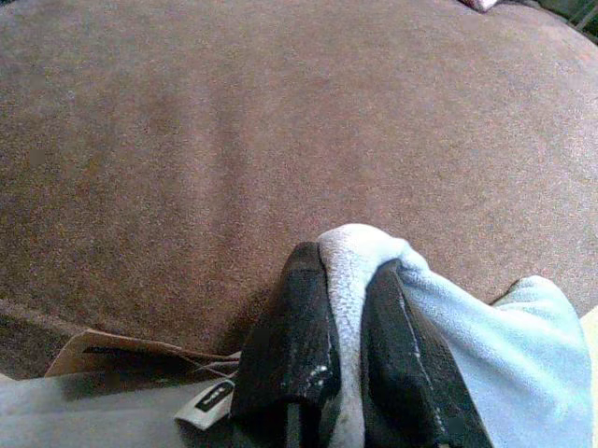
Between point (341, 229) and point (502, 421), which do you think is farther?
point (502, 421)

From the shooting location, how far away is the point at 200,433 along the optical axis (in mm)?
76

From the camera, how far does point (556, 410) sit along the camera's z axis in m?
0.116

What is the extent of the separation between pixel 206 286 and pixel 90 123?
0.266ft

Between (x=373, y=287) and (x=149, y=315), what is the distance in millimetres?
76

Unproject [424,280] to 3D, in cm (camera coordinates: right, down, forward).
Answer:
(3.3, 1.5, 10.0)

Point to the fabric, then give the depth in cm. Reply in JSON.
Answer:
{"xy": [356, 281], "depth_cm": 7.2}

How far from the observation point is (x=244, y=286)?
125mm

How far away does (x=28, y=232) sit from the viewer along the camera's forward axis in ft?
0.394

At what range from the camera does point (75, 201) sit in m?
0.128

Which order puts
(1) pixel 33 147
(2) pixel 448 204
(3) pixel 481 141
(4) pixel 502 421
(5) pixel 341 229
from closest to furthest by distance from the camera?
(5) pixel 341 229 < (4) pixel 502 421 < (1) pixel 33 147 < (2) pixel 448 204 < (3) pixel 481 141

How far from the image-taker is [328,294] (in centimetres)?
7.0

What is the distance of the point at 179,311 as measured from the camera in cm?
11.8

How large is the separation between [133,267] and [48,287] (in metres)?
0.025

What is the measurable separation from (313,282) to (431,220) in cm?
10.4

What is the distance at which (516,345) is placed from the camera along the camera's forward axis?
0.118 m

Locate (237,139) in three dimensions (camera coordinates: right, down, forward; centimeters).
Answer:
(-2.7, -3.6, 15.9)

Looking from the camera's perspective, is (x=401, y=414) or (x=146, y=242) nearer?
(x=401, y=414)

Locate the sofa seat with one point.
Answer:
(234, 140)
